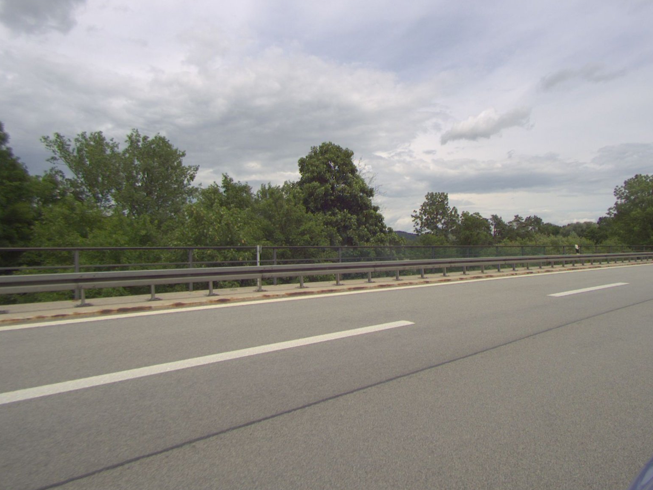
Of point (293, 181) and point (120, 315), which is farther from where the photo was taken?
point (293, 181)

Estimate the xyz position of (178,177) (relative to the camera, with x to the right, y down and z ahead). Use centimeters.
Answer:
(-1680, -741, 4827)

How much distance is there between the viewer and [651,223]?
3059 inches

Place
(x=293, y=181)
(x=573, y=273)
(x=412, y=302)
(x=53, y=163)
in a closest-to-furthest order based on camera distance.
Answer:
(x=412, y=302) → (x=573, y=273) → (x=293, y=181) → (x=53, y=163)

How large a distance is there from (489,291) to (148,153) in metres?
44.2

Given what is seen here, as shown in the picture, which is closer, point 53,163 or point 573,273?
point 573,273

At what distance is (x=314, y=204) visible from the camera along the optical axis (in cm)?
2944

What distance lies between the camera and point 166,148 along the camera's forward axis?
4922cm

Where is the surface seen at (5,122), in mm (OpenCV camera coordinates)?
(-22311, -8170, 29662)

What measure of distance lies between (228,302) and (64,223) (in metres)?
19.1

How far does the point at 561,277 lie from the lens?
16197 millimetres

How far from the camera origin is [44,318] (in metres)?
7.30

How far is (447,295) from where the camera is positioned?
10.7 metres

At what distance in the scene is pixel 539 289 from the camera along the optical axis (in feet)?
40.4

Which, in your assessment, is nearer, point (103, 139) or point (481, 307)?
point (481, 307)

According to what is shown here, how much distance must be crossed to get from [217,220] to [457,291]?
572 inches

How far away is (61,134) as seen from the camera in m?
48.5

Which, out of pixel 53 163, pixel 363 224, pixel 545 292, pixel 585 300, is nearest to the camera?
pixel 585 300

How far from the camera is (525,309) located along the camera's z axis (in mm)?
8705

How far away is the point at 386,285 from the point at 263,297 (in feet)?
13.9

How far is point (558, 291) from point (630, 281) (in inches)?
210

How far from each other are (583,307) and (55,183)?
56.7 m

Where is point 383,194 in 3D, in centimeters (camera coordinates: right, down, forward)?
(537, -465, 3982)
